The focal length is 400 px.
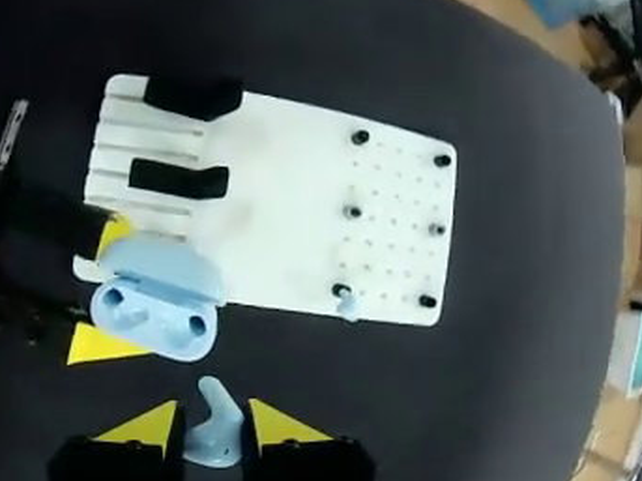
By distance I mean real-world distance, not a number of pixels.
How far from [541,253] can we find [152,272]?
39.5 centimetres

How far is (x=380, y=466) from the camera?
12.73 inches

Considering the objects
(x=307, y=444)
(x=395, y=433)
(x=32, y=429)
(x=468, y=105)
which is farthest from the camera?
(x=468, y=105)

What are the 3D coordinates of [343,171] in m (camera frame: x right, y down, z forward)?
(0.018, -0.053, 0.305)

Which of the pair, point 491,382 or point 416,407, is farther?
point 491,382

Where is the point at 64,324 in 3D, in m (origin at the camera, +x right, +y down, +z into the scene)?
(-0.104, 0.035, 0.135)

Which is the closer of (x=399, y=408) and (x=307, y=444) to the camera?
(x=307, y=444)

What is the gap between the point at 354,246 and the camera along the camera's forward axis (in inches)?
12.09

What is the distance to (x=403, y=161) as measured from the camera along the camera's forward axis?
1.057 feet

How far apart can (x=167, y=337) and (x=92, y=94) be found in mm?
223

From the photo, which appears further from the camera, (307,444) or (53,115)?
(53,115)

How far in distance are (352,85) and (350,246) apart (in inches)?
5.30

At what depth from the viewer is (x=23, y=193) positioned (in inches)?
5.11

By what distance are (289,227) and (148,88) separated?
14.1cm

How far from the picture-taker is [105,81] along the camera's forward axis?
0.838 ft

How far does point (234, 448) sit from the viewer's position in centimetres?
10.0

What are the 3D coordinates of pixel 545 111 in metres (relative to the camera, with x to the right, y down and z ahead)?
(0.273, -0.150, 0.396)

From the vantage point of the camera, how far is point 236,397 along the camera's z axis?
0.931ft

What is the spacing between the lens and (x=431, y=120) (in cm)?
34.0

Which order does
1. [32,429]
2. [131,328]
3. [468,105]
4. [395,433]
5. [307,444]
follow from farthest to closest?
[468,105]
[395,433]
[32,429]
[131,328]
[307,444]

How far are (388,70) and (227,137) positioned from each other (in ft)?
0.524

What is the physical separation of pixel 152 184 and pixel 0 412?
23.0cm

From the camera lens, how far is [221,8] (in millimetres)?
285
